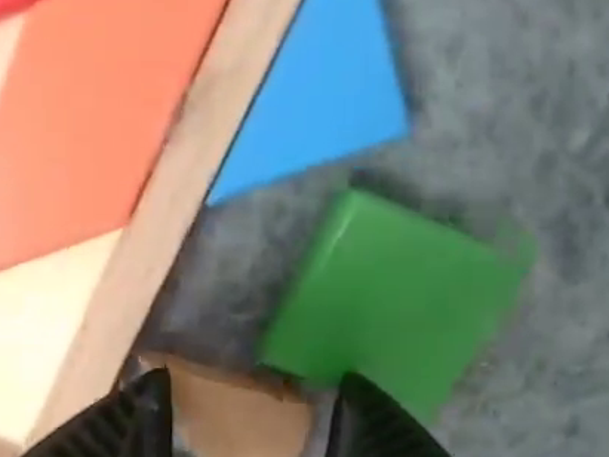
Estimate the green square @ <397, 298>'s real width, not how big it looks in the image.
Around 3.6 cm across.

